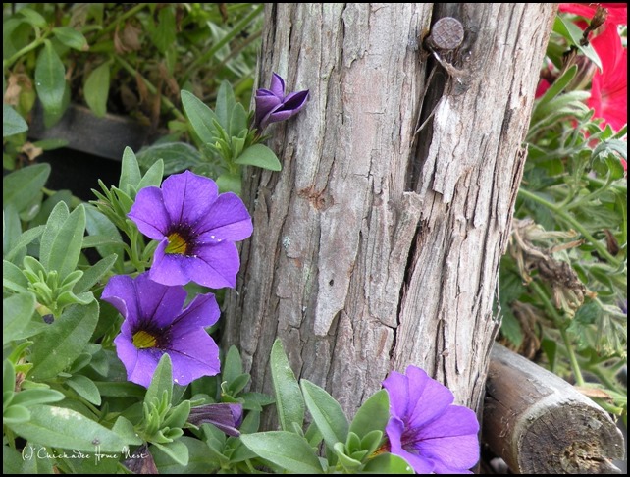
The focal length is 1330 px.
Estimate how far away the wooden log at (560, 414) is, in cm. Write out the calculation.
Opposite edges: (484, 396), (619, 471)
True span ≈ 4.5 cm
Apparent span = √((619 - 484)² + (471 - 396)²) = 154 px
Distance from the camera = focal length × true span / apparent span = 1330 × 4.5 / 154 = 38.9 cm
